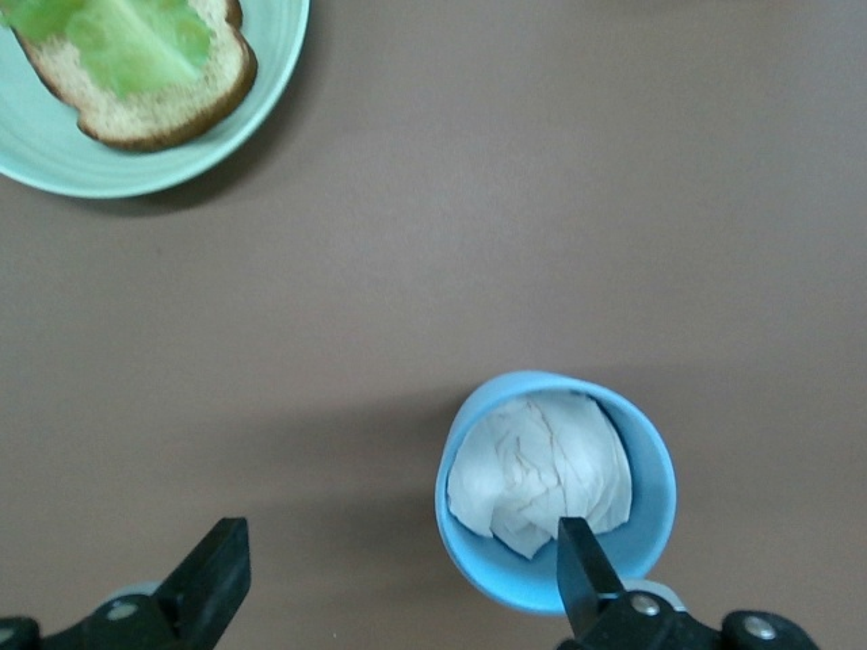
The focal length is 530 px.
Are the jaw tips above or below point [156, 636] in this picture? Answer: above
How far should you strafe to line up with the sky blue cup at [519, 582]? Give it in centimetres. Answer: 4.0 to the right
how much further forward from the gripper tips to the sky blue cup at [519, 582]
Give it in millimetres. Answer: 22
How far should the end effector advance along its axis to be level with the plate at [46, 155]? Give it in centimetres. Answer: 10.6
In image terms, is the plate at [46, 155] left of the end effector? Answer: yes
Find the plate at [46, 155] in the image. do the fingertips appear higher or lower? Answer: lower
